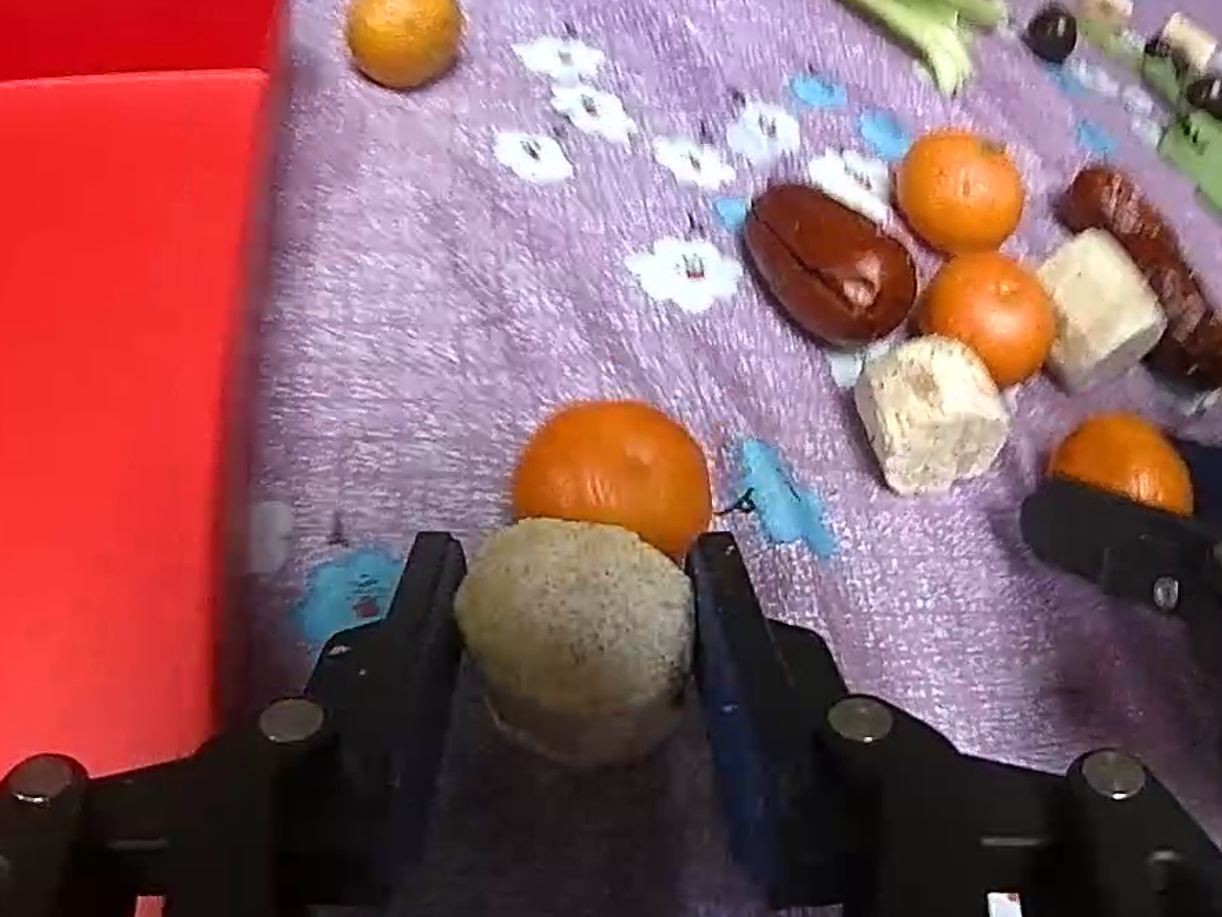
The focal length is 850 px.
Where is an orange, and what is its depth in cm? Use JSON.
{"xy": [629, 466], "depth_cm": 13.6}
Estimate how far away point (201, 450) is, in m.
0.15
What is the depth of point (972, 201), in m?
0.20
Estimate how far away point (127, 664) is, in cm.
12.2
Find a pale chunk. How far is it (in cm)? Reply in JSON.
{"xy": [928, 404], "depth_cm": 15.5}
